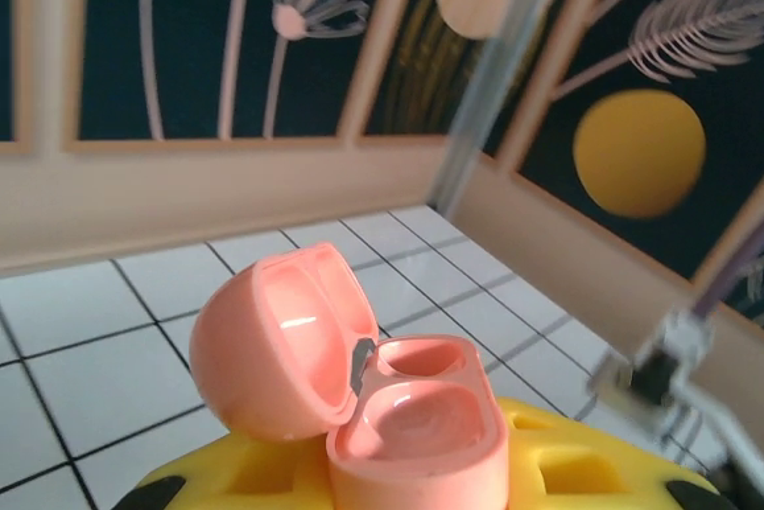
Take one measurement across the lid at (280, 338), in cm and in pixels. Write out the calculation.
Physical size ≈ 2.3 cm
Opposite edges: (250, 268), (321, 433)
Apparent size = √((321 − 250)² + (433 − 268)²) = 180 px
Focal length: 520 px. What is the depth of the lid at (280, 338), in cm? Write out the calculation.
Distance from the camera = focal length × physical size ÷ apparent size = 520 × 2.3 ÷ 180 = 6.6 cm
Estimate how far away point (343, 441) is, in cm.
6.4
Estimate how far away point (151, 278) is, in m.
0.508
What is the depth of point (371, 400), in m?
0.072
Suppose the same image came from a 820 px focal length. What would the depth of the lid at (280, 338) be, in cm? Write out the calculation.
Distance from the camera = focal length × physical size ÷ apparent size = 820 × 2.3 ÷ 180 = 10.5 cm
